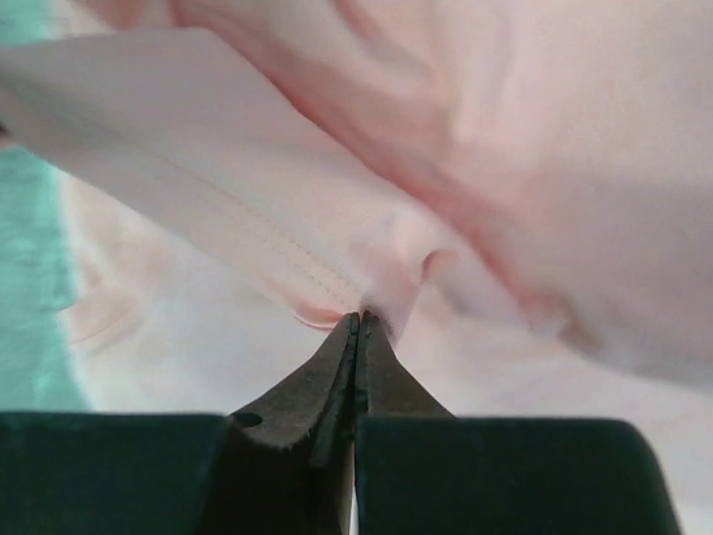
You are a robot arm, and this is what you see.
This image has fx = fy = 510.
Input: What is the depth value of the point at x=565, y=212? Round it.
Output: 15 centimeters
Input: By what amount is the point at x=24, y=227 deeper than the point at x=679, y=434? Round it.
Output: 14 centimeters
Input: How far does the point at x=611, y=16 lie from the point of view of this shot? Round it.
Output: 13 centimeters
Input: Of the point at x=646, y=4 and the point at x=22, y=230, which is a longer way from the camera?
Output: the point at x=22, y=230
